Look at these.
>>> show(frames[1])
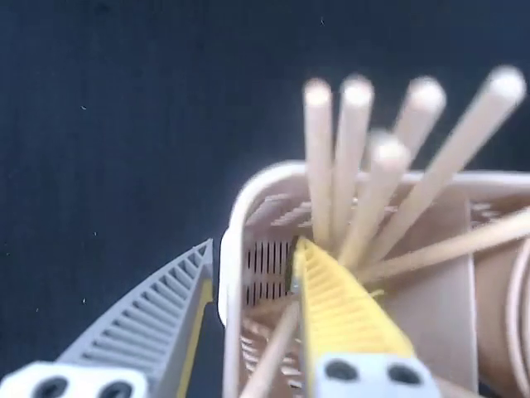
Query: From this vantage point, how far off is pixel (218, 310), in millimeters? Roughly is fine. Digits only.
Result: 236
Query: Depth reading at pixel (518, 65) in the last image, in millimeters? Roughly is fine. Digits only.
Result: 276
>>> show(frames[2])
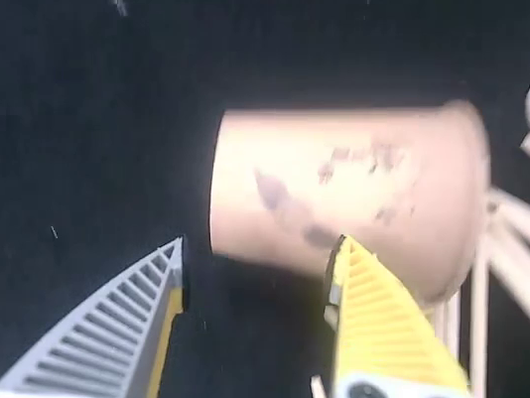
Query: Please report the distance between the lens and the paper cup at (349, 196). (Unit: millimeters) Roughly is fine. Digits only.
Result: 147
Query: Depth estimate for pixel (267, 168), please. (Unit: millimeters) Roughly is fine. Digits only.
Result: 153
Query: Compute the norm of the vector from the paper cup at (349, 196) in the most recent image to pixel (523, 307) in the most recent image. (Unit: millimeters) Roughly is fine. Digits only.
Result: 122
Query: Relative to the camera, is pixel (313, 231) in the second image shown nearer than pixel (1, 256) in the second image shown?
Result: yes
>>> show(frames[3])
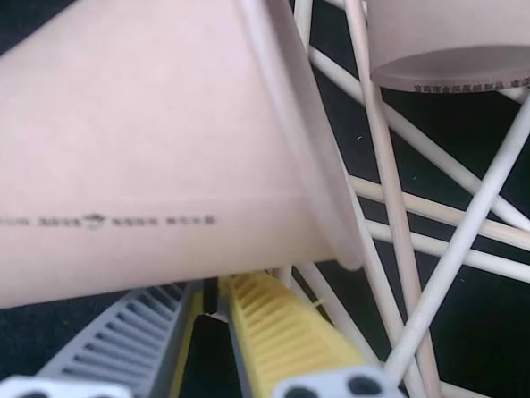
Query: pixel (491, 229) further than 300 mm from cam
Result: no
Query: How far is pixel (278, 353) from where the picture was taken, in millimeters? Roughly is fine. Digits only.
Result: 82
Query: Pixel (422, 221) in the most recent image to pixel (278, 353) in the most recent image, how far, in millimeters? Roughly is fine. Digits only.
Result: 84
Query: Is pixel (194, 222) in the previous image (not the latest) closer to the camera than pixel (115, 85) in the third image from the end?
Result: yes
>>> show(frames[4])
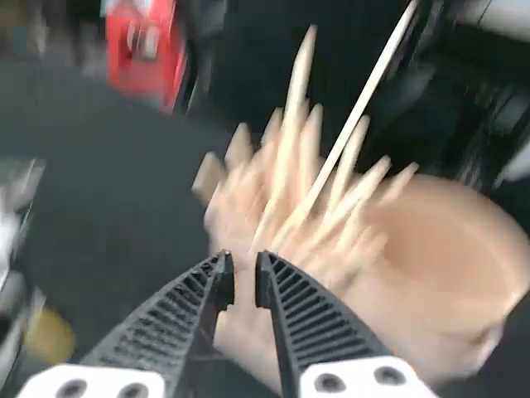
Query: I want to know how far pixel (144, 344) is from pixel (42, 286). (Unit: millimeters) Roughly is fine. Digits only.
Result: 270
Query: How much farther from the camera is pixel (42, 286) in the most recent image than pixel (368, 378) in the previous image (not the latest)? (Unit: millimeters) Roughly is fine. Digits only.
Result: 229
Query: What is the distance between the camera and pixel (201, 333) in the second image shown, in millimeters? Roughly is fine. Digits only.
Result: 199
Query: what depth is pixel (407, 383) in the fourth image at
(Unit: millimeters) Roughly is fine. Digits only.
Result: 76
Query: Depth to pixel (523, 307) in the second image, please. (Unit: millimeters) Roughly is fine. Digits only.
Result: 214
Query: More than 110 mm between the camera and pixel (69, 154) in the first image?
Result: yes
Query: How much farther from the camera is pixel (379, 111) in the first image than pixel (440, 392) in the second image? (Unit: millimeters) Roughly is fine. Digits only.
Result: 182
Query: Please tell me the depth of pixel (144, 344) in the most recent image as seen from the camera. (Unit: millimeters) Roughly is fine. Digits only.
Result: 86
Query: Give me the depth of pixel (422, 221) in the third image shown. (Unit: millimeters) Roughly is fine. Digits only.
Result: 144
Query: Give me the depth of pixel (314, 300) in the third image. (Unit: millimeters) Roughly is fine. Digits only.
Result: 144
